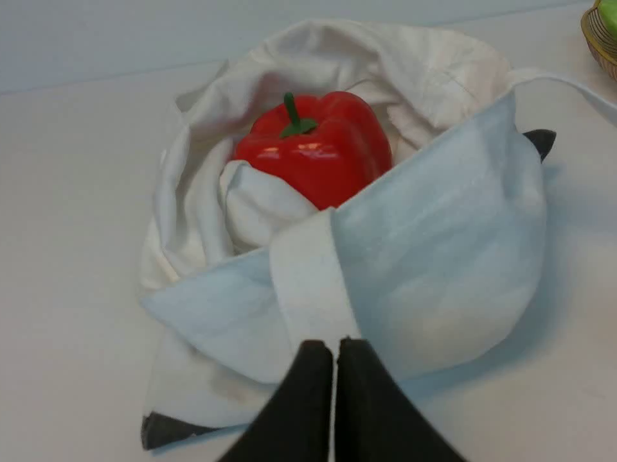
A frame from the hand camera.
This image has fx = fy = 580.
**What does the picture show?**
A red bell pepper sits among pale fabric on a white table, with dark gripper fingers at the bottom edge and part of a basket in the top right corner.

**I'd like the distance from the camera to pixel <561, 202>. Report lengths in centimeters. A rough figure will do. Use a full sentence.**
In camera coordinates, pixel <561, 202> has a depth of 34cm.

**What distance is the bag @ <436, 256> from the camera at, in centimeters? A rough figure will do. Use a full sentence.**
From where the picture was taken, the bag @ <436, 256> is about 22cm away.

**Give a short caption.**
Red pepper nestled in pale cloth

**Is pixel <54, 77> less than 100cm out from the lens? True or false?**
True.

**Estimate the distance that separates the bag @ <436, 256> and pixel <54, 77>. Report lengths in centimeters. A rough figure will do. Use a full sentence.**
A straight line from the bag @ <436, 256> to pixel <54, 77> would be 46cm long.

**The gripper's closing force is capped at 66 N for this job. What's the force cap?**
66 N

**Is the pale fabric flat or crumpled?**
Crumpled

